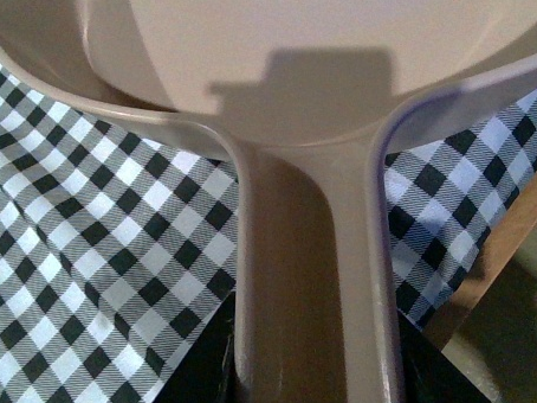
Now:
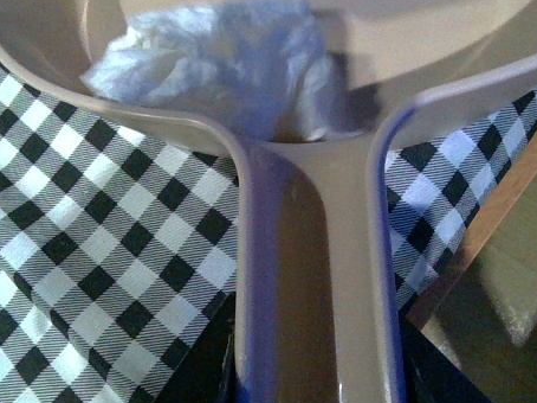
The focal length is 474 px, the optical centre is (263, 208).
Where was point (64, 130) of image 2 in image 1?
[127, 162]
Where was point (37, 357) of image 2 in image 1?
[101, 355]
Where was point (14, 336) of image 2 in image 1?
[82, 337]
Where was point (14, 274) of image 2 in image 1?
[85, 283]
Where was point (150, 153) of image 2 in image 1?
[198, 180]
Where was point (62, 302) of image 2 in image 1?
[124, 307]
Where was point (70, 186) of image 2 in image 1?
[131, 209]
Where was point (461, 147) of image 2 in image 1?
[468, 176]
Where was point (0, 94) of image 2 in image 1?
[74, 133]
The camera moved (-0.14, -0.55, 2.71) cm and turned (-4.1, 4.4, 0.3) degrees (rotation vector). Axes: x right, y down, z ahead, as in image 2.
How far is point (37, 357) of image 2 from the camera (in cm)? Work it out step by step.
Same point in image 1: (101, 355)
Lens distortion: small
With the camera's turn undone = (101, 355) rotated by (4.1, -4.4, -0.3) degrees = (64, 323)
Shift in y = 323 - 357 = -34 px
Pixels from centre = 323 - 208 = 115 px
Depth = (focal length * move down - pixels from centre * move ahead) / shift = (474 * (-0.55) - 115 * 2.71) / (-34) = (-260.7 - 311.65) / (-34) = -572.35 / (-34) = 16.8 cm
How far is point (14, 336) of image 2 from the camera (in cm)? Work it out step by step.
Same point in image 1: (82, 337)
Lens distortion: small
With the camera's turn undone = (82, 337) rotated by (4.1, -4.4, -0.3) degrees = (43, 306)
Shift in y = 306 - 336 = -30 px
Pixels from centre = 306 - 208 = 98 px
Depth = (focal length * move down - pixels from centre * move ahead) / shift = (474 * (-0.55) - 98 * 2.71) / (-30) = (-260.7 - 265.58) / (-30) = -526.28 / (-30) = 17.5 cm
